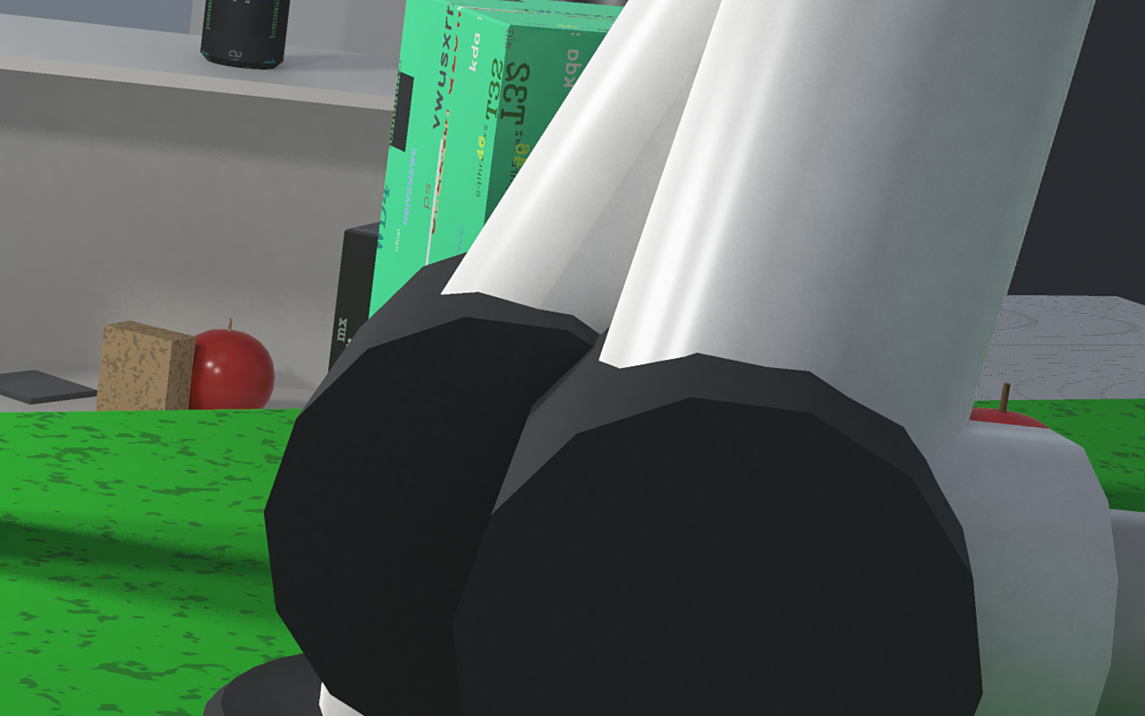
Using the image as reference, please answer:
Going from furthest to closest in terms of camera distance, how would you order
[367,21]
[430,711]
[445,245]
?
[367,21], [445,245], [430,711]

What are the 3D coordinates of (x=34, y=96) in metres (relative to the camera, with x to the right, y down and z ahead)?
(-0.436, -0.212, 2.687)

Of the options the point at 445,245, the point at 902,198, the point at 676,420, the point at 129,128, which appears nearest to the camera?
the point at 676,420

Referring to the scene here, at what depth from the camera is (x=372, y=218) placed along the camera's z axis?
2753 mm

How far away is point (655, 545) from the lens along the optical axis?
0.623 meters

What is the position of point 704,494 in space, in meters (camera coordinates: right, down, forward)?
(0.025, 0.026, 0.620)

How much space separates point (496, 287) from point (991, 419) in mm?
407

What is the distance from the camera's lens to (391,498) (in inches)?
28.66

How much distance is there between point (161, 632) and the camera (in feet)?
3.129

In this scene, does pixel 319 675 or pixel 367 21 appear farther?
pixel 367 21

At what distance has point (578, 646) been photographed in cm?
62.8

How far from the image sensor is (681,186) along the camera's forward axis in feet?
2.248

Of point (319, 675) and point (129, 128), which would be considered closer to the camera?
point (319, 675)

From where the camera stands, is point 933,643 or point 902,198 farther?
point 902,198

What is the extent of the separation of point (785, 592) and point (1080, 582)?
73mm

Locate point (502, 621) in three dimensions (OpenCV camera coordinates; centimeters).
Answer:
(-1.3, 5.0, 62.8)

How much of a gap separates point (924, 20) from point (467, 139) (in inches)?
7.86

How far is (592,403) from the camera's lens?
64.4 cm

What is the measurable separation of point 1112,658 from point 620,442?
0.128 meters

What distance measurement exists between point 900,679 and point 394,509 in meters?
0.147

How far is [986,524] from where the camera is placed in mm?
660

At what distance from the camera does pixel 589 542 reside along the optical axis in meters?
0.624

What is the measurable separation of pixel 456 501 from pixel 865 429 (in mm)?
125
